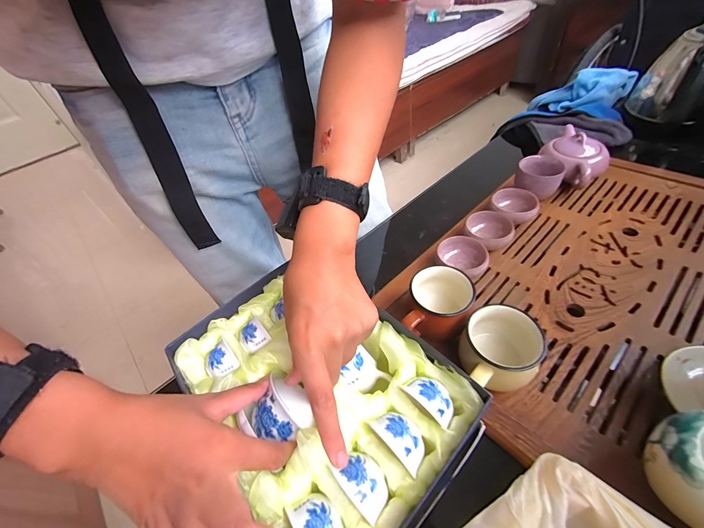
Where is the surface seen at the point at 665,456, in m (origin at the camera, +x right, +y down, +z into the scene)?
(0.220, 0.135, 0.213)

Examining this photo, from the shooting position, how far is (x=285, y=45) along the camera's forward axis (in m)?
0.328

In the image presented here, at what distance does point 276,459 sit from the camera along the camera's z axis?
0.727 feet

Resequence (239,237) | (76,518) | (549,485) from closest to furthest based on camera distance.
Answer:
(549,485) → (239,237) → (76,518)

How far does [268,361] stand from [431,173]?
1.784 meters

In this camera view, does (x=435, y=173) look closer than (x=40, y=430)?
No

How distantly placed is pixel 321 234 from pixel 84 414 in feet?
0.648

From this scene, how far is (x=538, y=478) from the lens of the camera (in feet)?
0.590

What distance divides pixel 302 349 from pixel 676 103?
0.801 meters

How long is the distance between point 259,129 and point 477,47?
1.784 metres

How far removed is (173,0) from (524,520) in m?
0.454

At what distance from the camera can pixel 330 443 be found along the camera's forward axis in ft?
0.668

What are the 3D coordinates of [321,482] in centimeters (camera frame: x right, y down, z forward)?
(-2.2, 16.0, 22.2)

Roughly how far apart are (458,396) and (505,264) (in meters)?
0.237

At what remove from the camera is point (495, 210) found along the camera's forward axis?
0.446 m

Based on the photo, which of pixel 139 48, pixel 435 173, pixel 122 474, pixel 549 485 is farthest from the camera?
pixel 435 173

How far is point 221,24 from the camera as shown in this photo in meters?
0.286

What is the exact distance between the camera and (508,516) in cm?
16.7

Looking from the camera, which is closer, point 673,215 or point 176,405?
point 176,405

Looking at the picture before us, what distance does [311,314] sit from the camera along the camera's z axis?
224 millimetres

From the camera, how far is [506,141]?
69.8 cm

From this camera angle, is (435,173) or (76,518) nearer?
(76,518)

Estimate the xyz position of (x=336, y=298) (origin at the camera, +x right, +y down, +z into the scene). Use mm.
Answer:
(-12, 27, 236)
